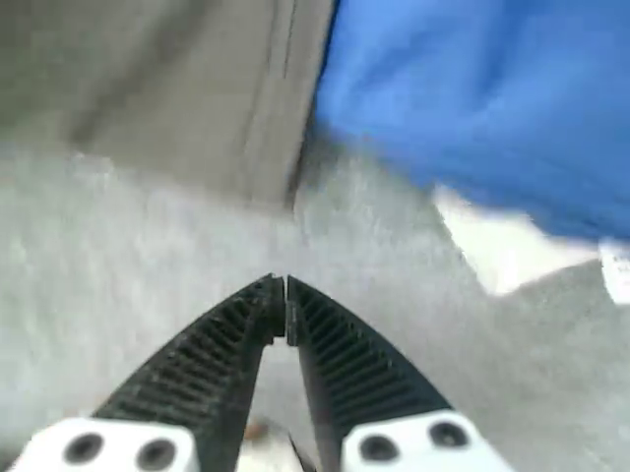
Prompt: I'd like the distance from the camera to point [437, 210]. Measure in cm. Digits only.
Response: 16.7

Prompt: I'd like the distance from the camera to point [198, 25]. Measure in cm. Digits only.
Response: 14.5

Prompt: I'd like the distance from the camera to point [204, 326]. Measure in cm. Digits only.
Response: 10.7

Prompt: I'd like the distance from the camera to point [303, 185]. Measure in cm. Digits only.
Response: 16.6

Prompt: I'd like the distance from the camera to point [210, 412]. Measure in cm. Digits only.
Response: 8.3

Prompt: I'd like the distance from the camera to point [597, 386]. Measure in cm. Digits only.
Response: 20.0

